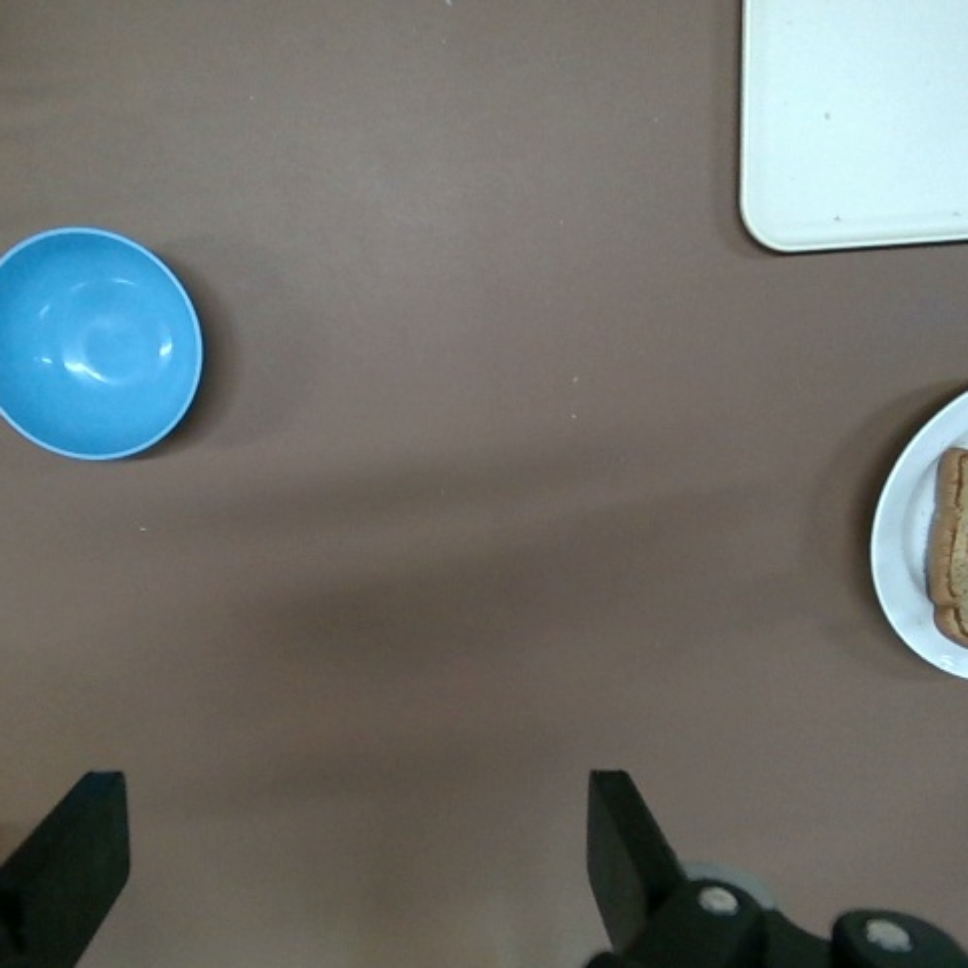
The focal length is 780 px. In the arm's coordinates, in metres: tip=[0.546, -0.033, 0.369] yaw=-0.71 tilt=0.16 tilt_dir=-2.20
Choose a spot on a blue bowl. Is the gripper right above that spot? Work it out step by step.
Blue bowl: at (87, 333)
Spot straight below the gripper: (386, 450)
Offset right in the picture ≈ -0.188 m
Offset up in the picture ≈ 0.082 m
Picture right, in the arm's axes = (cos(yaw), sin(yaw)) = (cos(-0.71), sin(-0.71)) = (0.758, -0.652)
Picture up, in the arm's axes = (-sin(yaw), cos(yaw)) = (0.652, 0.758)
Move = offset right · picture right + offset up · picture up = -0.188 · (0.758, -0.652) + 0.082 · (0.652, 0.758) = (-0.089, 0.185) m
Target = tip + move = (0.546, -0.033) + (-0.089, 0.185) = (0.457, 0.152) m
Length of the move = √((-0.089)² + 0.185²) = 0.205 m
Lined up (within 0.02 m)? 0.205 ≥ 0.02, so no
